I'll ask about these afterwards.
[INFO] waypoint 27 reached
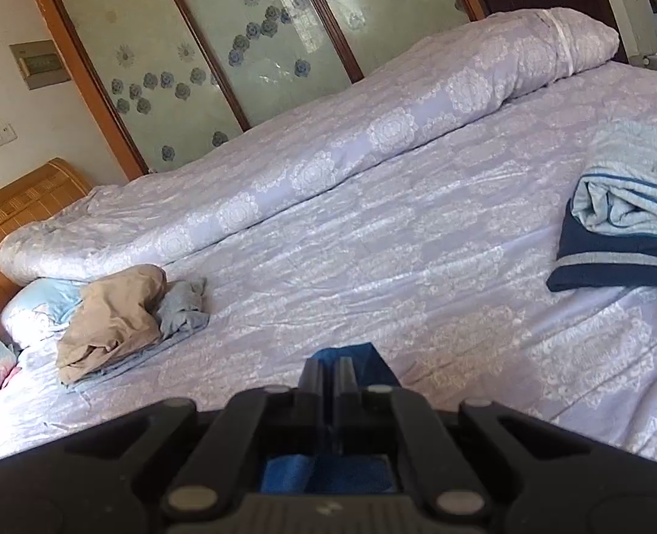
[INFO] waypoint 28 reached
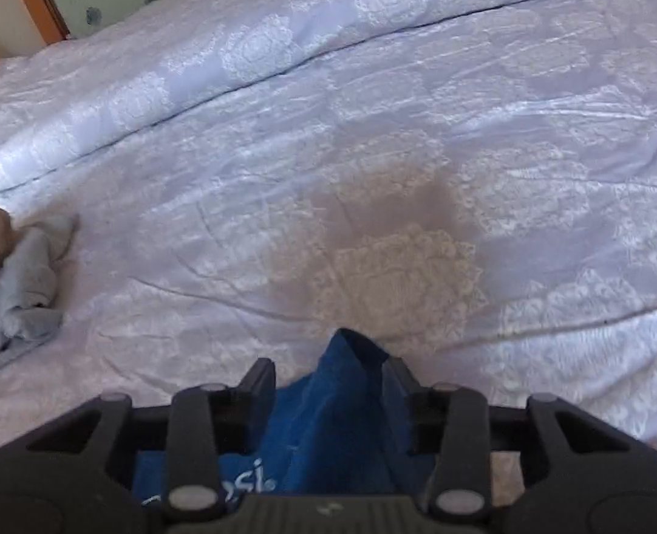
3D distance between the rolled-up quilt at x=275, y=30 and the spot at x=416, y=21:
0.6 feet.
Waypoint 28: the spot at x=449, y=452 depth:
0.2 feet.
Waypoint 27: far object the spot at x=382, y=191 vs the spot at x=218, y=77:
The spot at x=218, y=77.
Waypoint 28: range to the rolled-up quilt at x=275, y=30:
1.7 feet.
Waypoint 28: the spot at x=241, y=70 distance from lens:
1.8 feet.
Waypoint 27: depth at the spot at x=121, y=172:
7.7 feet.
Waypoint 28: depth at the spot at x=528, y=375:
0.6 feet.
